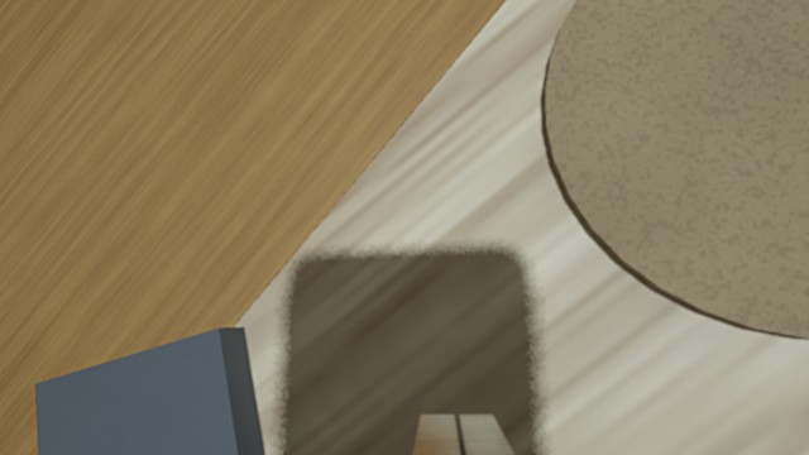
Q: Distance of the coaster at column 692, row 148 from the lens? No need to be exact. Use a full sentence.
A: Along the camera's viewing axis, the coaster is 90 millimeters out.
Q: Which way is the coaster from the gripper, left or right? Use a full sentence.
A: From the hand's current position, the coaster is to the right.
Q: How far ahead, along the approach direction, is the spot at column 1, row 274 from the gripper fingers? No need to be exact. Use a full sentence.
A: Along the tool axis, the spot at column 1, row 274 sits beyond the tool tip by 59 millimeters.
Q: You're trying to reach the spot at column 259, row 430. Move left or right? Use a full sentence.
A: The spot at column 259, row 430 is positioned to the gripper's left.
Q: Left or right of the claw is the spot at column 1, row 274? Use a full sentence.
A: With the gripper as reference, the spot at column 1, row 274 sits to the left.
